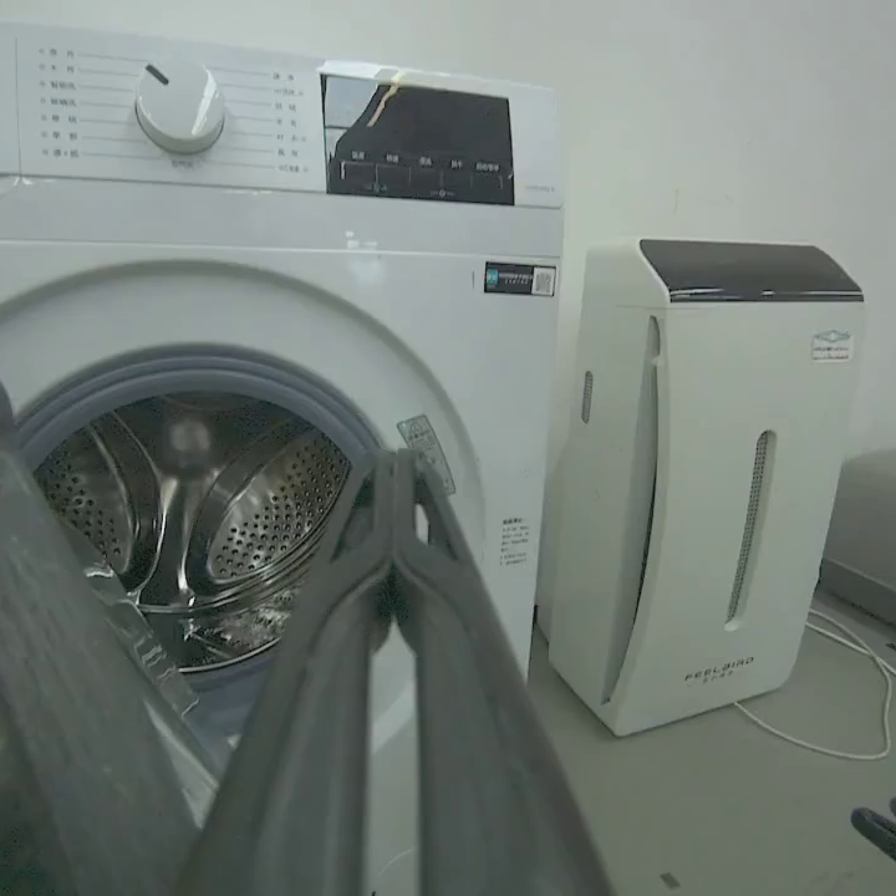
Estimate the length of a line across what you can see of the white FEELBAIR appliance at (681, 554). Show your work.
True size: about 74.6 cm
Edge pixels: (654, 724), (733, 244)
Apparent size = sqrt((733 - 654)^2 + (724 - 244)^2) = 486 px
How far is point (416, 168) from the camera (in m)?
0.454
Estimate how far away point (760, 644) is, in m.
0.988
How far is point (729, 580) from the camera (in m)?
0.904
